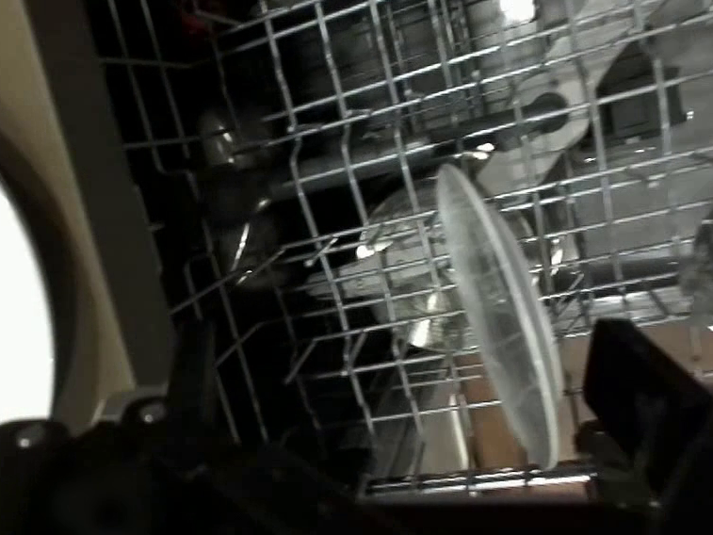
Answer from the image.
Work out how far the spot at (348, 313) is from the camera's viewpoint. Measure in centimeters. Digits only.
58.4
ok so the spot at (282, 302) and the spot at (205, 258), which one is further away from the camera in this shot
spot at (282, 302)
depth of the spot at (108, 0)
Measure in centimeters. Digits only.
46.0
What's the depth of the spot at (697, 143) in this frame, in centimeters? Digits only.
49.3
I want to know how far the spot at (427, 387) is from the camera. Measure in centimeters. Digits only.
57.5
What's the distance from my viewpoint to the spot at (666, 213), in centimeters? Digits only.
49.6
How much is the distance from the spot at (205, 258) to the spot at (348, 313), in centimeters? Digits only.
14.1
